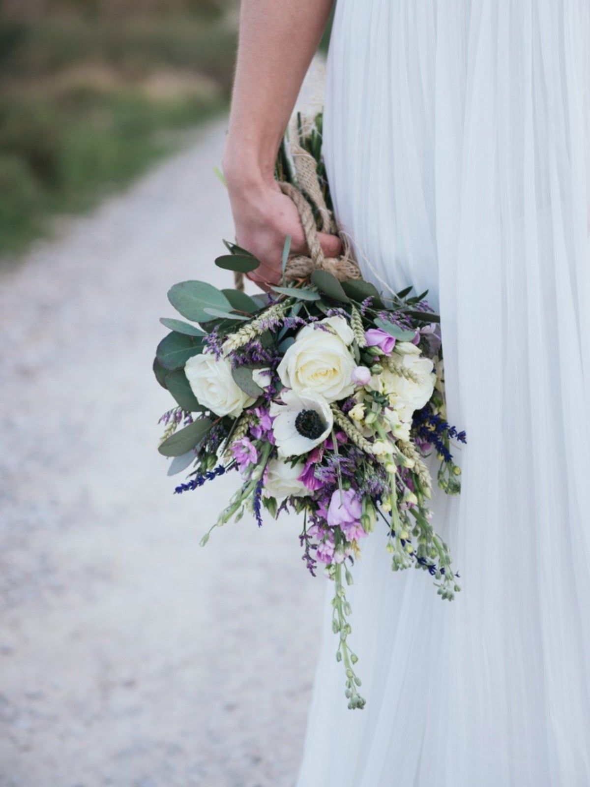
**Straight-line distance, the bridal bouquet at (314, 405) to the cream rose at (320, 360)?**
1.5 inches

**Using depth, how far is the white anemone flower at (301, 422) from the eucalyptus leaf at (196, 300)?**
6.3 inches

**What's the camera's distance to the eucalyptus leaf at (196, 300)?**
43.9 inches

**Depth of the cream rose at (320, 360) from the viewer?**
41.1 inches

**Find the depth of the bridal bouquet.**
41.3 inches

